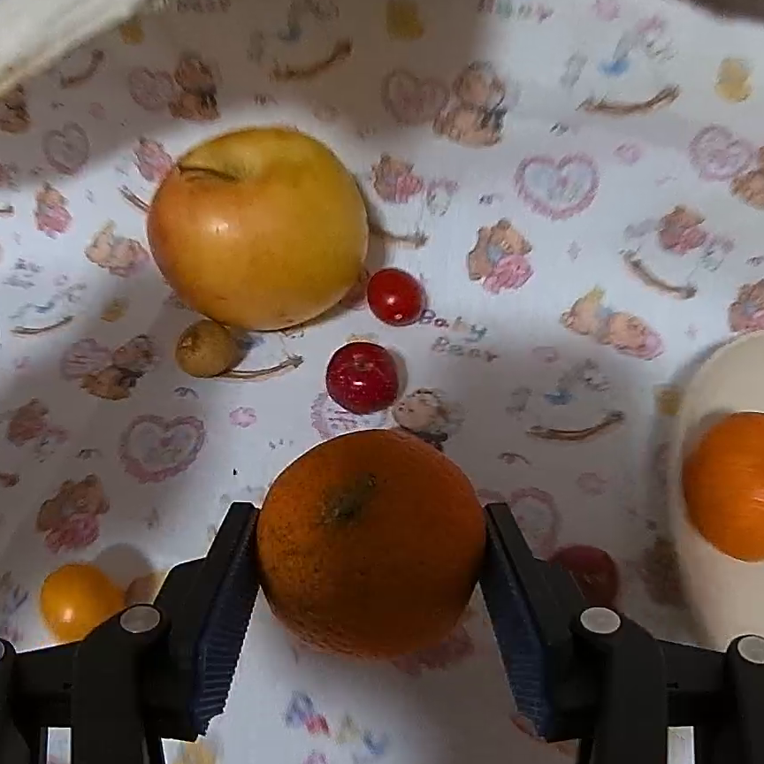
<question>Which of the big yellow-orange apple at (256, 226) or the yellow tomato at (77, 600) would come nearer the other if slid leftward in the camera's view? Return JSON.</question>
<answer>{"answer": "the big yellow-orange apple"}</answer>
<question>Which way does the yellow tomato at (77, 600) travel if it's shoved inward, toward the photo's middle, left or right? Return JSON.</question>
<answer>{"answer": "right"}</answer>
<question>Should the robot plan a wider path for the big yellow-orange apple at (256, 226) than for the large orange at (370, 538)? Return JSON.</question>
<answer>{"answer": "yes"}</answer>
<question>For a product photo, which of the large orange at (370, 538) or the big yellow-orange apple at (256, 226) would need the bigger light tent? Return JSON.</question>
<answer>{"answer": "the big yellow-orange apple"}</answer>
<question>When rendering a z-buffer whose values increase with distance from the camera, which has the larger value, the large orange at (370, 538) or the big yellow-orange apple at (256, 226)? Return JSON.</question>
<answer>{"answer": "the big yellow-orange apple"}</answer>
